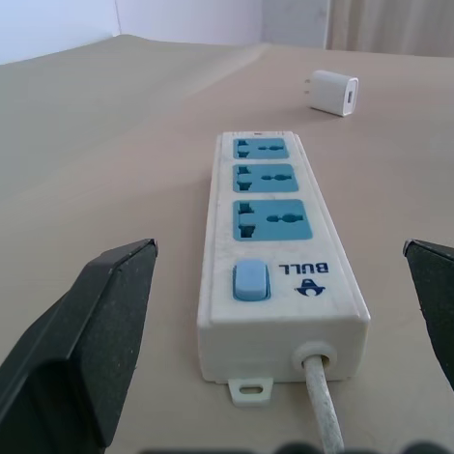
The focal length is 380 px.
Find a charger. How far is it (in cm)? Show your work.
Pixel: (333, 93)
Edge pixels: (308, 88), (355, 98)
Apparent span = sqrt((355 - 308)**2 + (98 - 88)**2) = 48 px
Real span ~ 5.0 cm
Distance from the camera = focal length * real span / apparent span = 380 * 5.0 / 48 = 39.6 cm
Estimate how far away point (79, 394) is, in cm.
6.1
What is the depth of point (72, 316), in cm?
6.4
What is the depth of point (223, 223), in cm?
16.4
